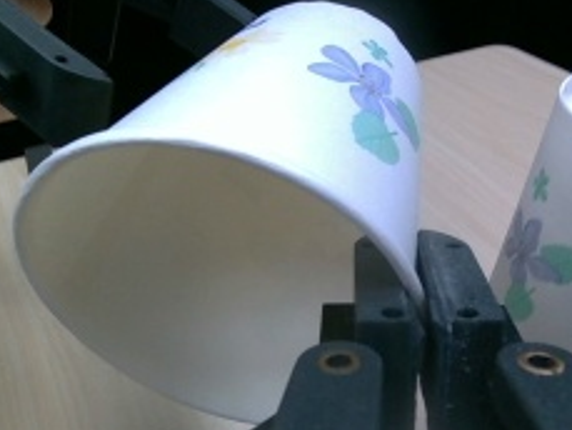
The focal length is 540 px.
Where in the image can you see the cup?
(216, 231)

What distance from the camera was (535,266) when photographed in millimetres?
138

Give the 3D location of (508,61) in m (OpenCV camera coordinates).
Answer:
(0.256, -0.178, 0.605)

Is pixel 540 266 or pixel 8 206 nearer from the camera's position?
pixel 540 266

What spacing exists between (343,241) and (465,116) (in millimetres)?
394

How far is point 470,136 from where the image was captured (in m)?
0.471

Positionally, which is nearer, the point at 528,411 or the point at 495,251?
the point at 528,411

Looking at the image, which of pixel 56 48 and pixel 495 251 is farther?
pixel 495 251

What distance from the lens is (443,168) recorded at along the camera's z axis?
432mm

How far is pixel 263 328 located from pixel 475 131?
0.399m

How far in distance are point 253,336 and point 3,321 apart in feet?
0.838

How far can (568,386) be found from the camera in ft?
0.191

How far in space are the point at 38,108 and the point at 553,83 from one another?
54.8cm

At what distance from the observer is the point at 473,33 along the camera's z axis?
1.106 metres

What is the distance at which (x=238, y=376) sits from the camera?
12.8 centimetres

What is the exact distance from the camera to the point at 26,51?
0.434ft

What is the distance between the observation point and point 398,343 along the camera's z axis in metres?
0.071

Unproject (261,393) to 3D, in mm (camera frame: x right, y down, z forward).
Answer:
(-6, 41, 126)
